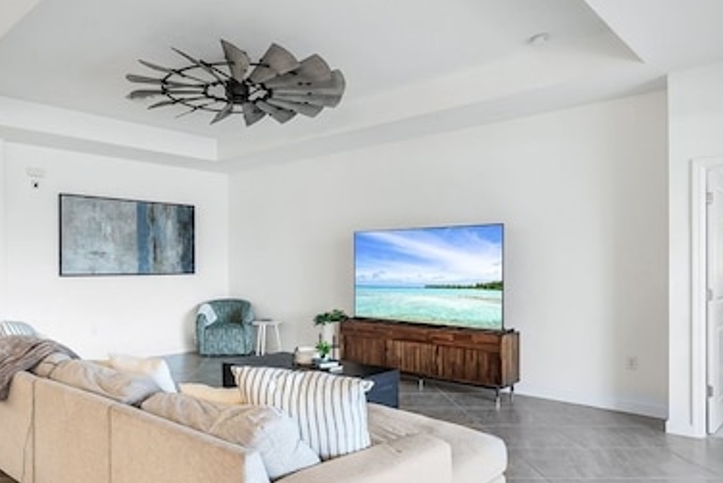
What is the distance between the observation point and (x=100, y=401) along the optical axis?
212cm

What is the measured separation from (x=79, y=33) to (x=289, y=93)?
1540mm

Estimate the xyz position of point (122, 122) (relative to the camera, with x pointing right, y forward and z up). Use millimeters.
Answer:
(-2680, 5832, 1320)

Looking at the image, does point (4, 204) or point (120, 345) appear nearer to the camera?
point (4, 204)

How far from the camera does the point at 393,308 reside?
217 inches

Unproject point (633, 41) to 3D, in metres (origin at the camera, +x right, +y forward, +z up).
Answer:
(1.63, 3.71, 1.21)

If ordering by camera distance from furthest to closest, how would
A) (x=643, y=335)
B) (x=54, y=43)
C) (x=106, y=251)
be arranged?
(x=106, y=251) > (x=643, y=335) > (x=54, y=43)

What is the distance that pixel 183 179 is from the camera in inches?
284

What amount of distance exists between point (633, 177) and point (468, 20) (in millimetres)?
1981

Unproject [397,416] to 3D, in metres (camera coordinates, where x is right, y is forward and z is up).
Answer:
(0.16, 2.67, -0.86)

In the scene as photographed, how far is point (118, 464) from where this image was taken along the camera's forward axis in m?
1.97

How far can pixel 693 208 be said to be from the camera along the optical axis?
4209 millimetres

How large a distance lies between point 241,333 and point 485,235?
3.46 meters

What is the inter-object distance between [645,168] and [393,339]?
8.26ft

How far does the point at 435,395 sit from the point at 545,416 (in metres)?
0.94

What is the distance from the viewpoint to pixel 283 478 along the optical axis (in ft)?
5.42

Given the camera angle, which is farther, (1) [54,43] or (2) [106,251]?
(2) [106,251]

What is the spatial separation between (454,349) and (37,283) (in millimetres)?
4503

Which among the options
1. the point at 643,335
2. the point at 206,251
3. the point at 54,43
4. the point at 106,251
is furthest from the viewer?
the point at 206,251

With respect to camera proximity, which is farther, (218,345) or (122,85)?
(218,345)

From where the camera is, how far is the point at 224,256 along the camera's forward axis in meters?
7.71

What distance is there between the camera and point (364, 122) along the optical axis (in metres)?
5.45

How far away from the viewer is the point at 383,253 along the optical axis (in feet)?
18.5
